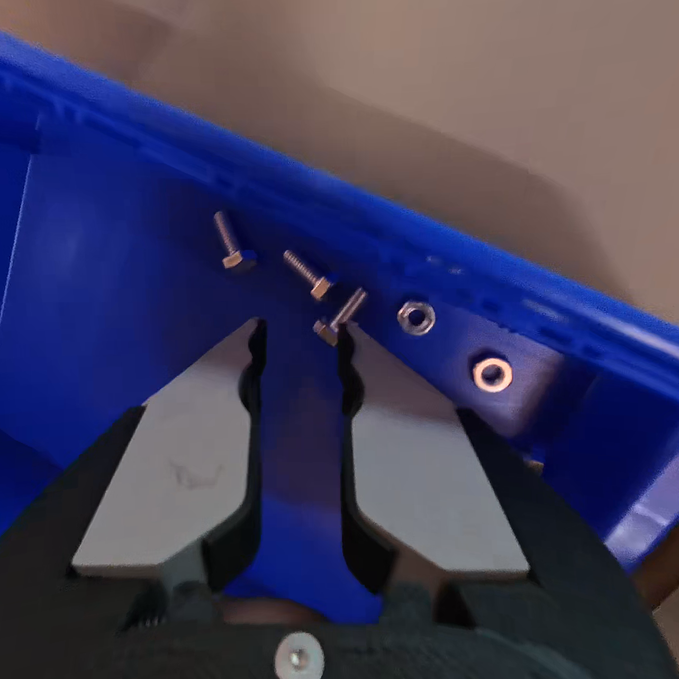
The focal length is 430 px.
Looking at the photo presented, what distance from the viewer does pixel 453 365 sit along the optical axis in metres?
0.177

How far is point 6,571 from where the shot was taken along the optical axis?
0.056m

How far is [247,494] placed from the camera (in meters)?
0.071

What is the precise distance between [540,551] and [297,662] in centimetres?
4.0

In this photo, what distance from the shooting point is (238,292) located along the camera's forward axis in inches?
7.34

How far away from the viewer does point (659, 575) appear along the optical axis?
7.13 inches

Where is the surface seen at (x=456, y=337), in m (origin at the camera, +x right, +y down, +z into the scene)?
(0.045, 0.000, 0.174)

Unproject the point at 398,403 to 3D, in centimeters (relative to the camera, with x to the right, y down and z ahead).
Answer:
(1.3, 1.5, 9.6)

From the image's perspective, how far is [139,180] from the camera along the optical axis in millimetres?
185

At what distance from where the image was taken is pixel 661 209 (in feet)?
0.523

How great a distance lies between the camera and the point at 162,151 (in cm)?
11.2

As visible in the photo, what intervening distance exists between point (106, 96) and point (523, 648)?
11.1cm

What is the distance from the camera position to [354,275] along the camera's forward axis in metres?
0.176

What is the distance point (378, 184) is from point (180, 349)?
0.114m

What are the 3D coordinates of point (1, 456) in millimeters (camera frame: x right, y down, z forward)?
(-191, 66, 220)
